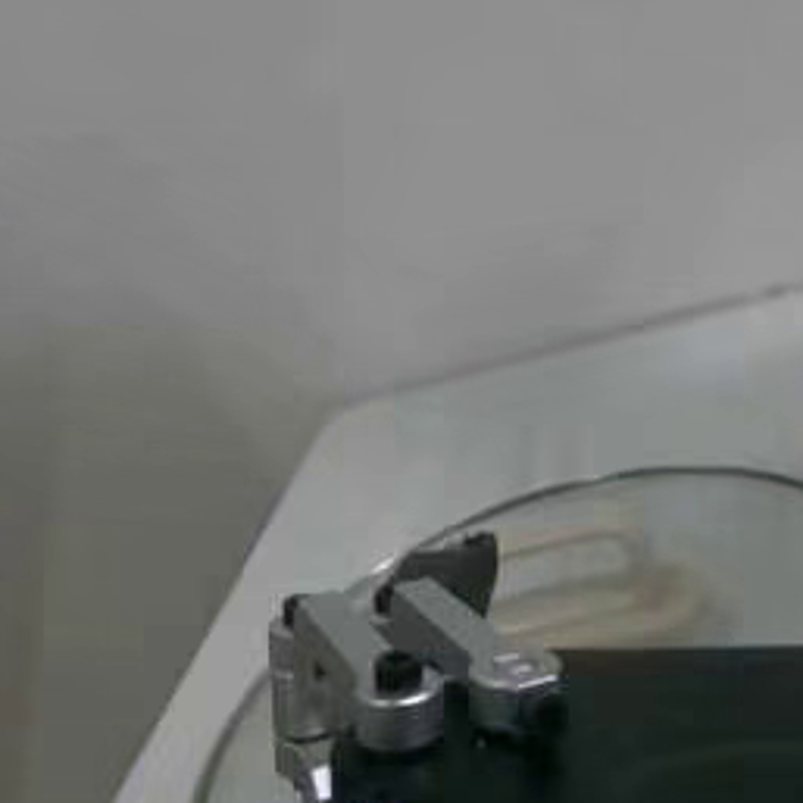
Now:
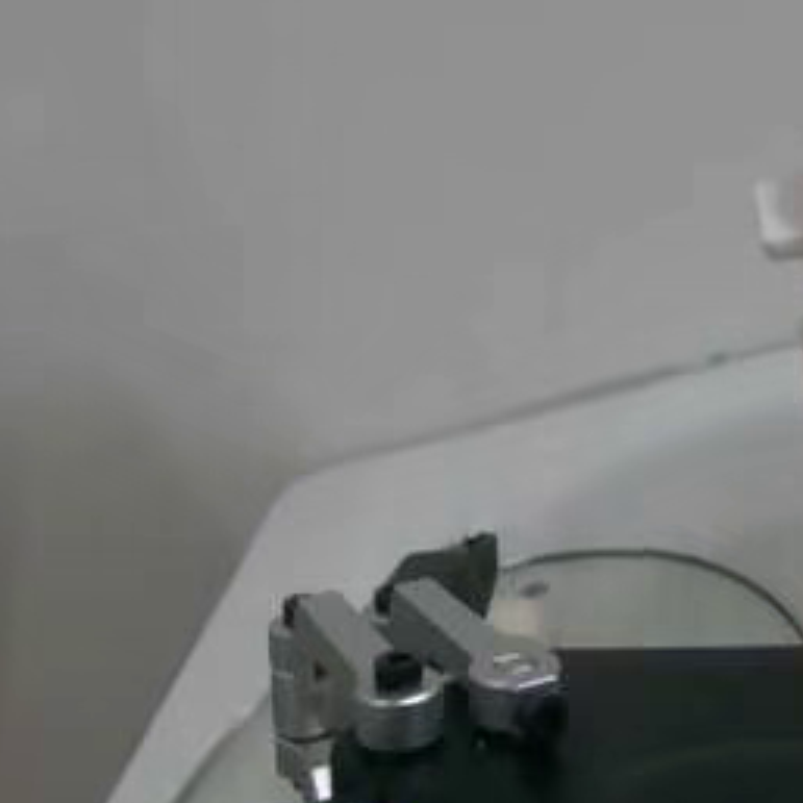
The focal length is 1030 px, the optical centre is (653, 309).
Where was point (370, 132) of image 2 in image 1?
[424, 46]
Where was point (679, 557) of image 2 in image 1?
[754, 475]
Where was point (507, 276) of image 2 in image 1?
[562, 201]
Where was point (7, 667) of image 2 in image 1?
[44, 599]
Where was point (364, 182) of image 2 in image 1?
[416, 99]
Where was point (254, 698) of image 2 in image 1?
hidden
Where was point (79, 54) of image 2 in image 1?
out of view
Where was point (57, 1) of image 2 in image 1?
out of view
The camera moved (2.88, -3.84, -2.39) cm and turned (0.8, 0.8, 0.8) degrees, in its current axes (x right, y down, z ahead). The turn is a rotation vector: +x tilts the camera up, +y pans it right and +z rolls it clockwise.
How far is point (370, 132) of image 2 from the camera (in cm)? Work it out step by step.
In image 1: (424, 46)
Lens distortion: small
Corrected for the turn = (424, 46) rotated by (-0.8, -0.8, -0.8) degrees = (406, 64)
Disparity in y = 64 - 132 = -68 px
Pixels from centre = 64 - 309 = -245 px
Depth = (focal length * move down - pixels from centre * move ahead) / disparity = (1030 * (-3.84) - (-245) * (-2.39)) / (-68) = (-3955.2 - 585.55) / (-68) = -4540.75 / (-68) = 66.8 cm
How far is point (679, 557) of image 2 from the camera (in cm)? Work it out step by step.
In image 1: (754, 475)
Lens distortion: small
Corrected for the turn = (754, 475) rotated by (-0.8, -0.8, -0.8) degrees = (742, 488)
Disparity in y = 488 - 557 = -69 px
Pixels from centre = 488 - 309 = 179 px
Depth = (focal length * move down - pixels from centre * move ahead) / disparity = (1030 * (-3.84) - 179 * (-2.39)) / (-69) = (-3955.2 - (-427.81)) / (-69) = -3527.39 / (-69) = 51.1 cm
